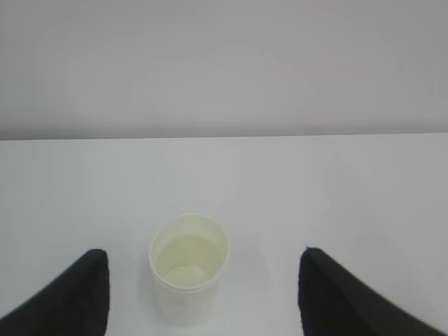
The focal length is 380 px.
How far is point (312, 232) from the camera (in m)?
0.45
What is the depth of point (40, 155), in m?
0.54
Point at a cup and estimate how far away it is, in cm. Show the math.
Position in the image: (191, 250)
Endpoints: (166, 322), (201, 215)
Apparent span = sqrt((201 - 166)**2 + (322 - 215)**2) = 113 px
Real span ~ 10.7 cm
Depth = focal length * real span / apparent span = 380 * 10.7 / 113 = 36.0 cm
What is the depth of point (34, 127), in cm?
58.2
